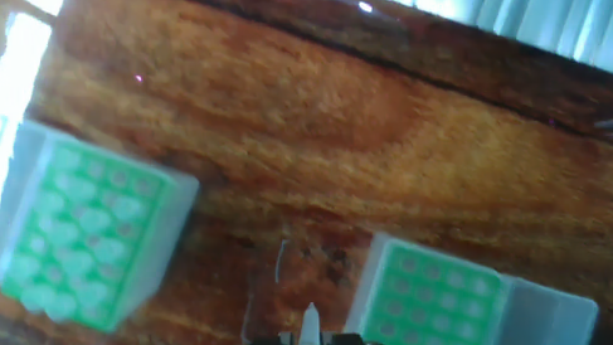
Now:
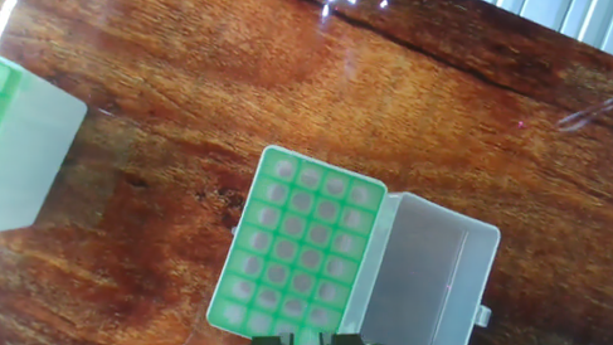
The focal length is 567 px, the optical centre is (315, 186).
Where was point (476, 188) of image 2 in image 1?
[562, 230]
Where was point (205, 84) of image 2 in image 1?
[304, 153]
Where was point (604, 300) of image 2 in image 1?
out of view
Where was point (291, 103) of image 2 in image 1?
[384, 164]
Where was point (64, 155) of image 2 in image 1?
[182, 226]
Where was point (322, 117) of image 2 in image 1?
[414, 174]
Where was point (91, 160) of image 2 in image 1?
[205, 228]
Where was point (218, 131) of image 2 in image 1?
[318, 194]
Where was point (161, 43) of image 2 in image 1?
[261, 118]
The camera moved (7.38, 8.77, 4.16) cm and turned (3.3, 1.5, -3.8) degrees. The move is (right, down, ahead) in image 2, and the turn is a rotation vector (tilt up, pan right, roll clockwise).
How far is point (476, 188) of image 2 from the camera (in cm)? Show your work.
Same point in image 1: (562, 230)
Lens distortion: small
Corrected for the turn = (562, 230) rotated by (-3.3, -1.5, 3.8) degrees = (542, 278)
Shift in y = 278 - 188 = 90 px
Pixels from centre = 278 - 186 = 92 px
Depth = (focal length · move down - pixels from centre · move ahead) / shift = (567 · 8.77 - 92 · 4.16) / 90 = (4972.59 - 382.72) / 90 = 4589.87 / 90 = 51.0 cm
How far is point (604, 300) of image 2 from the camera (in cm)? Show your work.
Same point in image 1: out of view, so can't triangulate
Depth ≈ 50.3 cm
